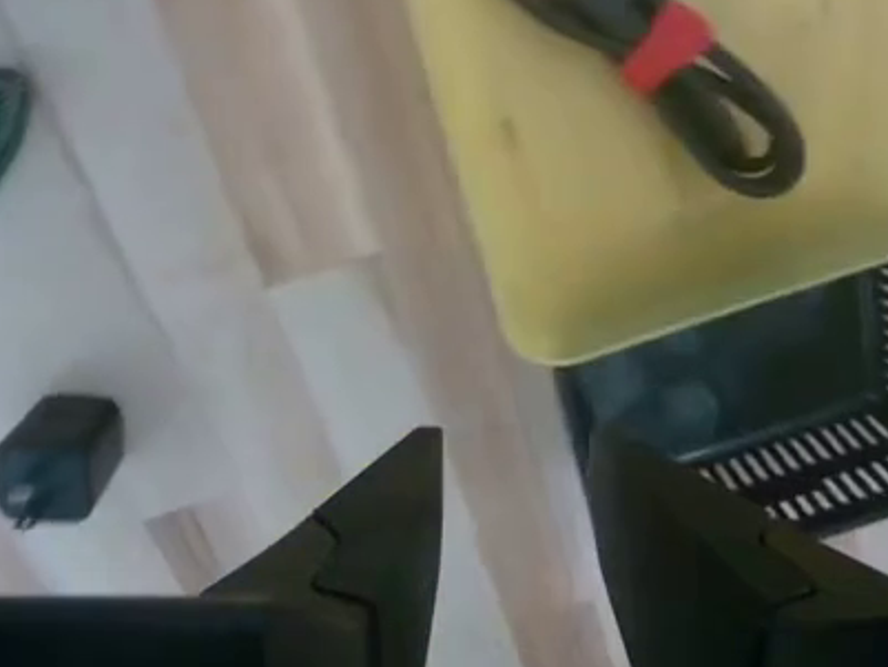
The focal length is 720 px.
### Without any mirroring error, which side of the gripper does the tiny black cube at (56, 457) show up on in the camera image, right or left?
left

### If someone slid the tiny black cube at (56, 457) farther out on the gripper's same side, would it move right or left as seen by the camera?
left

